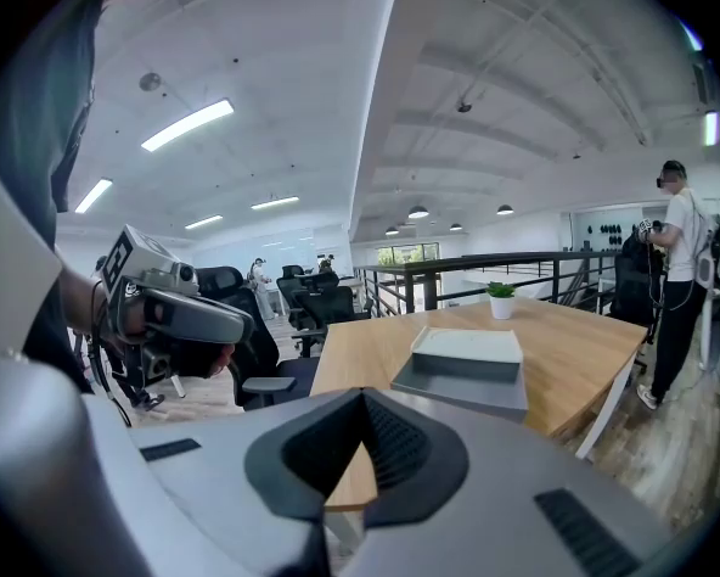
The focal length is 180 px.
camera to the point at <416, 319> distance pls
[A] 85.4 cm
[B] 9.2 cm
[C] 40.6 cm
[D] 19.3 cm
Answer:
[A] 85.4 cm
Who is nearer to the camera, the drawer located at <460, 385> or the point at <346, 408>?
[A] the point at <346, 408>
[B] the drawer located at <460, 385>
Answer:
[A] the point at <346, 408>
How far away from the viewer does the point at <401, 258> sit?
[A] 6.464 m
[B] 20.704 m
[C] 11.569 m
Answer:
[A] 6.464 m
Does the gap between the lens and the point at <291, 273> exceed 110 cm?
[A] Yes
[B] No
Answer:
[A] Yes
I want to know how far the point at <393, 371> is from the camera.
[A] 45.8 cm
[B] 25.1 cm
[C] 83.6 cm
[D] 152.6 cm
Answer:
[A] 45.8 cm
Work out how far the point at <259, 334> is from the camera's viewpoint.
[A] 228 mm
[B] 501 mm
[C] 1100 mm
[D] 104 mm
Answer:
[C] 1100 mm
